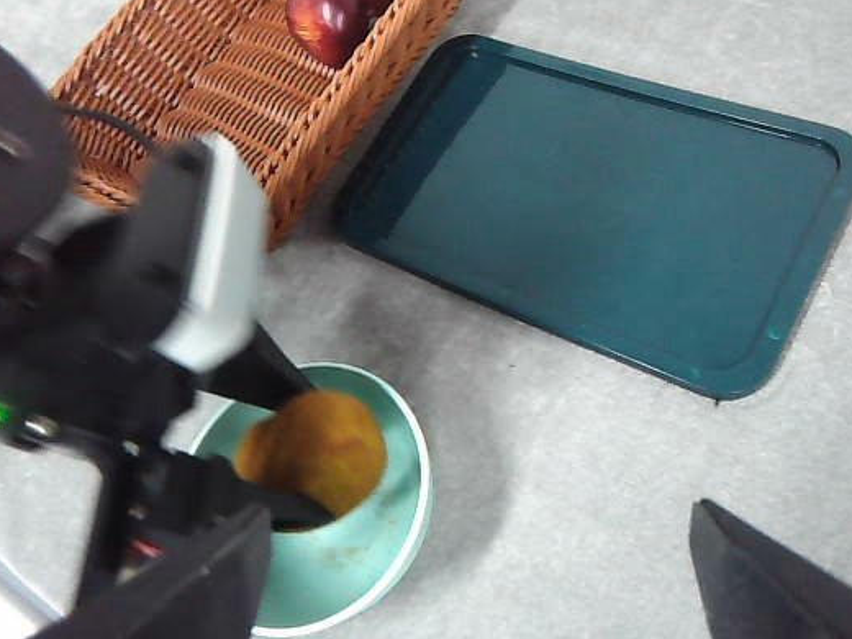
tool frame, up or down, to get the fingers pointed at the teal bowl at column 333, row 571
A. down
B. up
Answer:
A. down
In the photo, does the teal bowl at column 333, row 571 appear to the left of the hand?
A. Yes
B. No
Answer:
A. Yes
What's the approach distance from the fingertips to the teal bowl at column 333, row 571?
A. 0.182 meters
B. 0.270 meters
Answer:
A. 0.182 meters
